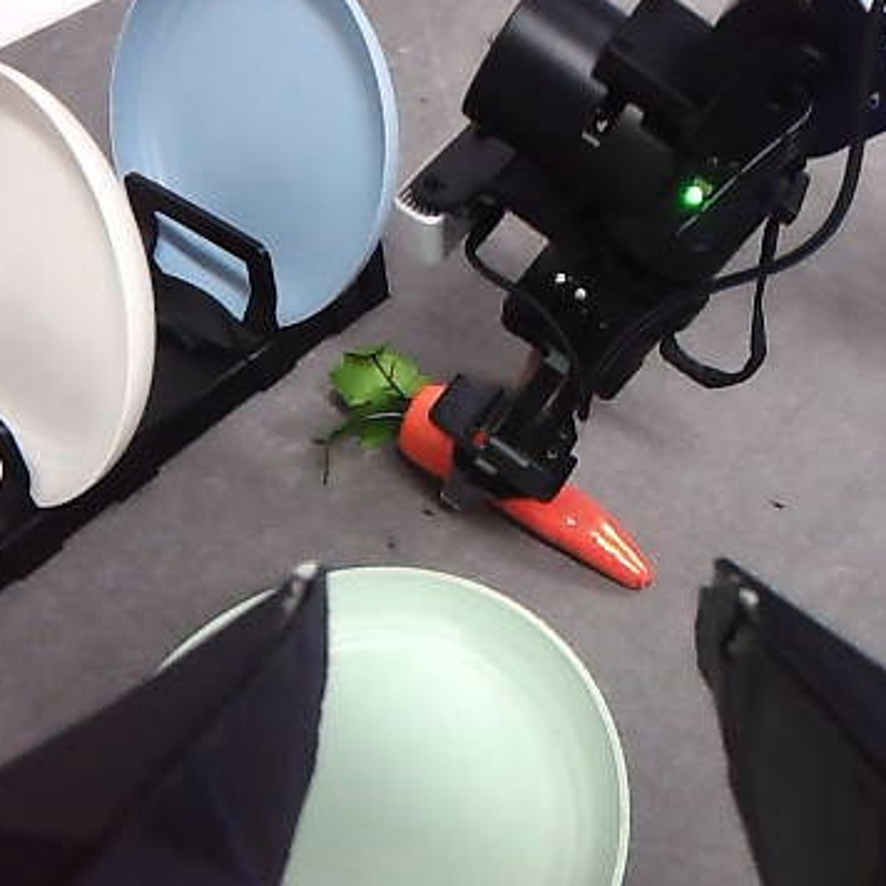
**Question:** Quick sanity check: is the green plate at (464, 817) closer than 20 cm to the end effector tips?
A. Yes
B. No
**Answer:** B.

